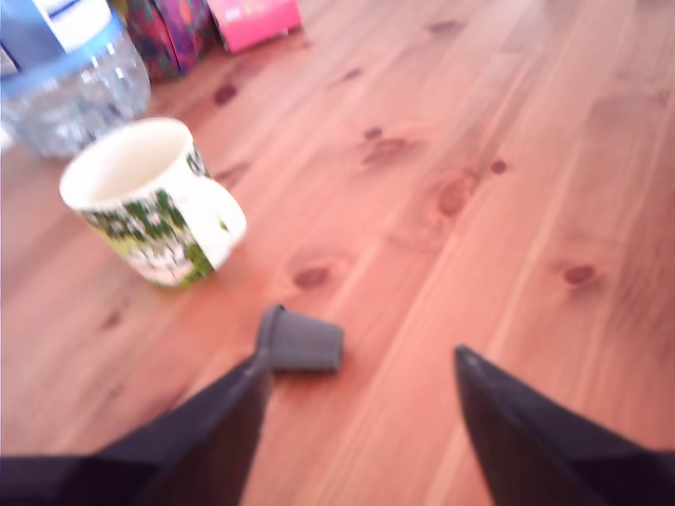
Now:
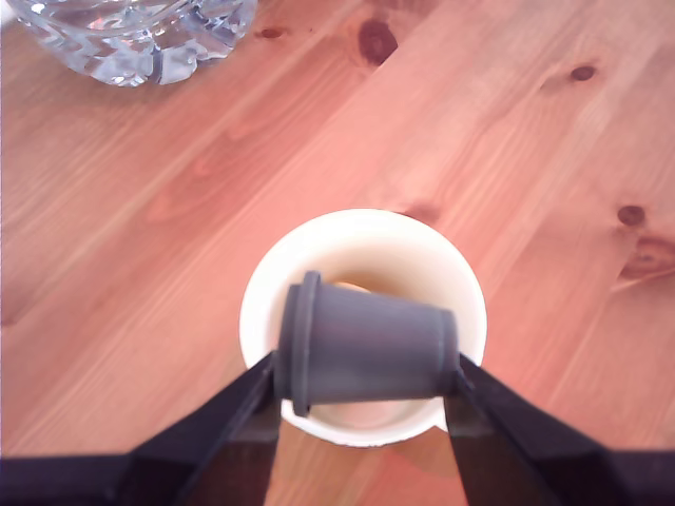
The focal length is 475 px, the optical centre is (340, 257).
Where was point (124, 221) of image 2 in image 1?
[57, 219]
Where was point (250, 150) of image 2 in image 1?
hidden
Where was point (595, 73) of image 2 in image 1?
[360, 73]
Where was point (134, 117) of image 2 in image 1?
hidden
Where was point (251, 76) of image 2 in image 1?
hidden
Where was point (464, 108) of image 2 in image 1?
[274, 112]
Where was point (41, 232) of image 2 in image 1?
[8, 236]
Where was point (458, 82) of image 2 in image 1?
[272, 101]
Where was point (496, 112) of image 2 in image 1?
[294, 109]
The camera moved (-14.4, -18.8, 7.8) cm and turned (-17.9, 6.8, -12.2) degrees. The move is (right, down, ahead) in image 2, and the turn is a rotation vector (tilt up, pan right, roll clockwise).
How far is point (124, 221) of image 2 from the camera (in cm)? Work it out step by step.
Match in image 1: (57, 219)
Lens distortion: small
Corrected for the turn = (57, 219) rotated by (17.9, -6.8, 12.2) degrees = (-27, -30)
Shift in y = -30 - 221 = -251 px
Pixels from centre = -30 - 257 = -287 px
Depth = (focal length * move down - pixels from centre * move ahead) / shift = (475 * (-18.8) - (-287) * 7.8) / (-251) = (-8930 - (-2238.6)) / (-251) = -6691.4 / (-251) = 26.7 cm
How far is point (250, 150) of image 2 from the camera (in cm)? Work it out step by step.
Match in image 1: hidden, so can't triangulate
Depth ≈ 28.7 cm
